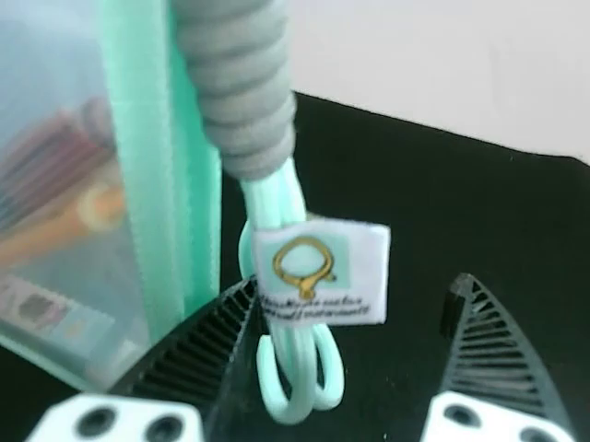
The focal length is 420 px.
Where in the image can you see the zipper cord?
(292, 383)

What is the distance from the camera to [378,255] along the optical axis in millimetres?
92

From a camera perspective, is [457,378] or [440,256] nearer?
[457,378]

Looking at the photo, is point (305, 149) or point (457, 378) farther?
point (305, 149)

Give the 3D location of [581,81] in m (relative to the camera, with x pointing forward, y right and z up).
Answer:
(0.293, 0.203, 0.093)

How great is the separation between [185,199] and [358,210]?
19.2cm

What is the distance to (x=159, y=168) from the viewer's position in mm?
86

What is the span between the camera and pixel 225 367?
0.306 ft

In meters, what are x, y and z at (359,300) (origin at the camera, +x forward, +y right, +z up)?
(0.098, 0.016, -0.020)

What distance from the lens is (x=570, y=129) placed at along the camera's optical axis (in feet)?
1.027

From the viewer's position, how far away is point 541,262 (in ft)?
0.827

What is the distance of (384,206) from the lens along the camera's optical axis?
279mm

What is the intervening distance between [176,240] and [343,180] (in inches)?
8.32

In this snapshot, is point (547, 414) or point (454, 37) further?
point (454, 37)

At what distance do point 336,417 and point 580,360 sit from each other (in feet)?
0.420

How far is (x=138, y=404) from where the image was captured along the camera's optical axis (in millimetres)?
75

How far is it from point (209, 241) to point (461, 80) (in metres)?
0.281

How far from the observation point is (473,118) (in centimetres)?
33.2
